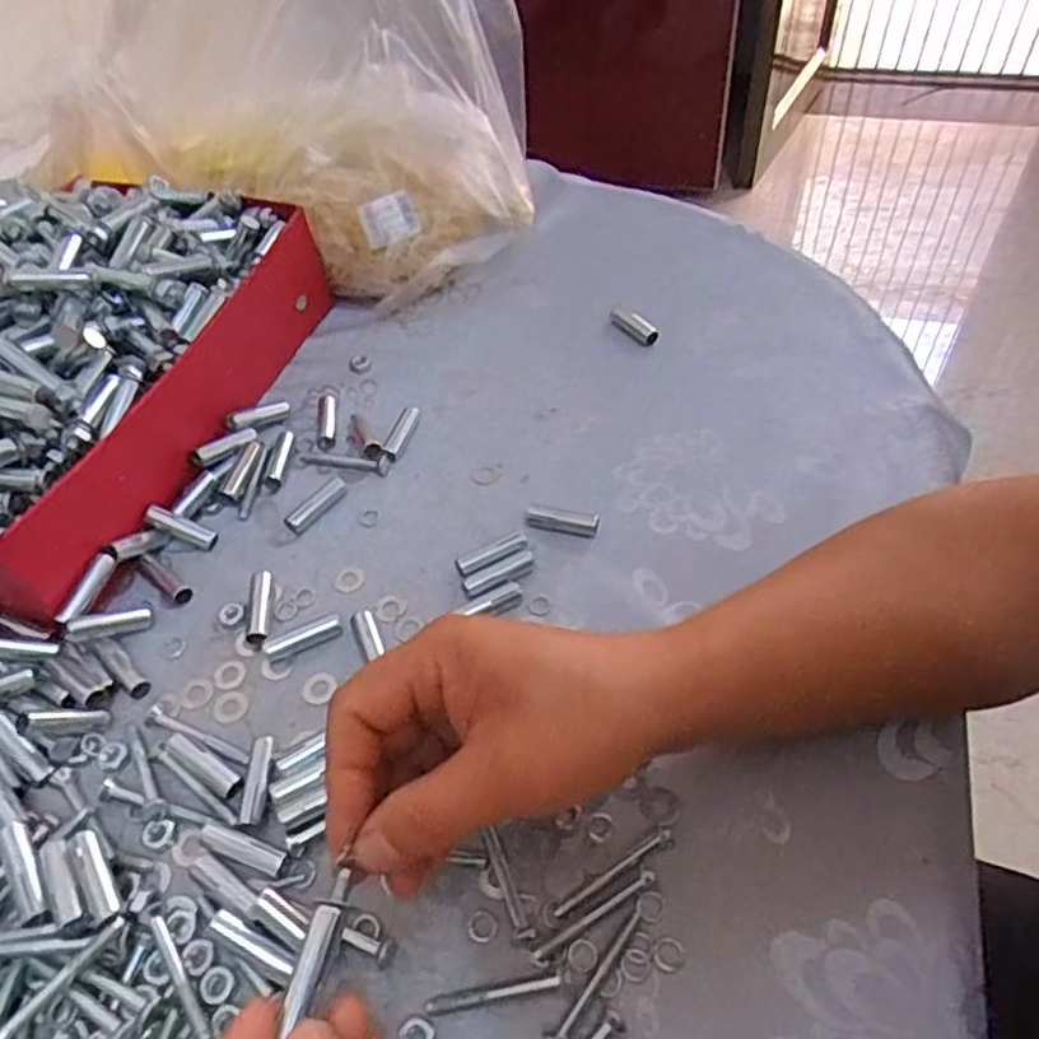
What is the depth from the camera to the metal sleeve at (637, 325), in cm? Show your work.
Edge pixels: (612, 310), (656, 341)
Physical size across the line of sight ~ 3.8 cm
Size in pixels = sqrt((656 - 612)**2 + (341 - 310)**2) = 54 px
Focal length ~ 800 px
Depth = focal length * physical size / size in pixels = 800 * 3.8 / 54 = 56.3 cm
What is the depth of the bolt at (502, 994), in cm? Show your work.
Edge pixels: (424, 1009), (563, 977)
Physical size across the line of sight ~ 5.3 cm
Size in pixels = sqrt((563 - 424)**2 + (1009 - 977)**2) = 143 px
Depth = focal length * physical size / size in pixels = 800 * 5.3 / 143 = 29.7 cm
